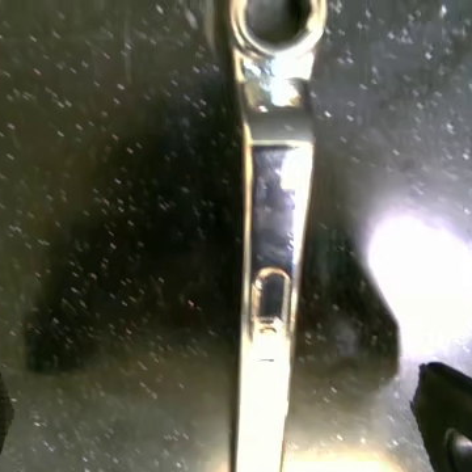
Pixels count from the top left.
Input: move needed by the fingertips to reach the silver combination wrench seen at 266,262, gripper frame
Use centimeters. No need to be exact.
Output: 1 centimeter right / 3 centimeters up / 1 centimeter forward
